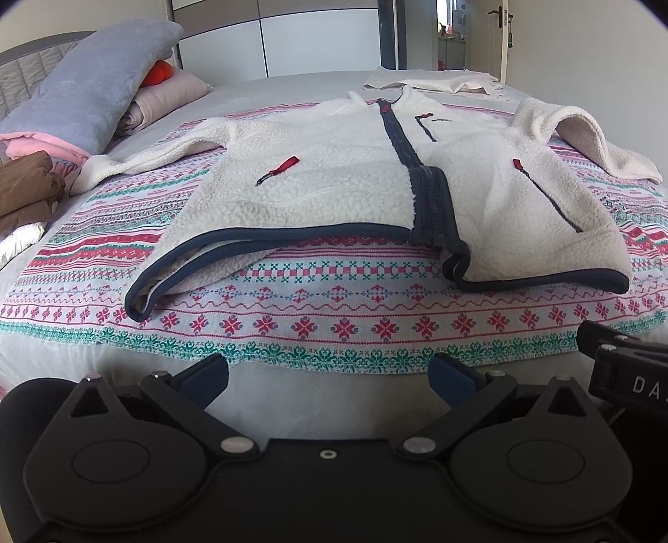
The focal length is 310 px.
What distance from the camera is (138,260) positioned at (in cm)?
29.4

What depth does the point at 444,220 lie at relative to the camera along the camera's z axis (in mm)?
191

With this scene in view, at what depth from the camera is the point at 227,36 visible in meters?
1.730

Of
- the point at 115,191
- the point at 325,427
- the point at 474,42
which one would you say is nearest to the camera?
the point at 325,427

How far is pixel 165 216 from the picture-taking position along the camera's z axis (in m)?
0.351

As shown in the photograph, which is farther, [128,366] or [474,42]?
[474,42]

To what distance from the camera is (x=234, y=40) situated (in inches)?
69.17

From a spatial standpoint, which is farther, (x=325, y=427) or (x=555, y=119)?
(x=555, y=119)

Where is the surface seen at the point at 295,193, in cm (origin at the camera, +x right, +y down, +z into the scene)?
(-2.1, -6.1, 20.6)

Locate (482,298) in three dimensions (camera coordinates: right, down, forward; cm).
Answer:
(11.9, 1.2, 21.5)

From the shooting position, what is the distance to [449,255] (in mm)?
200

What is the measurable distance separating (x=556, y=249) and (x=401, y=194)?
158mm

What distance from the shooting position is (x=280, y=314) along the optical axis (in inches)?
8.94

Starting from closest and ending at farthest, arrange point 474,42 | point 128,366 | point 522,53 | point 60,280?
point 128,366 < point 60,280 < point 522,53 < point 474,42

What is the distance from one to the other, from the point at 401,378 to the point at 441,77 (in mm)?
1348

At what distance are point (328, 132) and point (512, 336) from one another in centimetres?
42.2

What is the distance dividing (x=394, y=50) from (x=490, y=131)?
1965mm

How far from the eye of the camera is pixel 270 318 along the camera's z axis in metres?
0.224

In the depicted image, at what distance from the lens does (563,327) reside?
0.187m

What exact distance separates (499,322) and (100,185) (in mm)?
724

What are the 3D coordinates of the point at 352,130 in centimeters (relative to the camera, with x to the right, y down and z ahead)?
(4.4, -25.4, 47.4)

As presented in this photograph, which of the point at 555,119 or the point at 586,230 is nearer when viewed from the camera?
the point at 586,230

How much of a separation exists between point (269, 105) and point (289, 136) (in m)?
0.469
